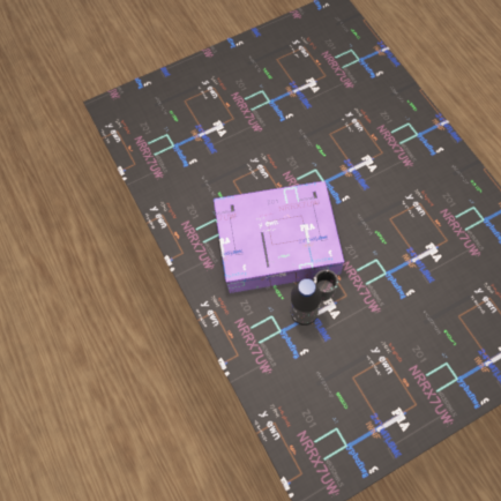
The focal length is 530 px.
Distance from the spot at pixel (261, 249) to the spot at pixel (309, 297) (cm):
17.3
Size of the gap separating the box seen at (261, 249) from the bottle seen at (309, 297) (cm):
4.1
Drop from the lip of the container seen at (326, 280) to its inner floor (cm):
5.3
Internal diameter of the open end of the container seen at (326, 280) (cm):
4.3
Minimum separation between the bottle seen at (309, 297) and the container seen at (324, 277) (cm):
1.2
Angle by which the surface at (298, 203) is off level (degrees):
0
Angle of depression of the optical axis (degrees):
66
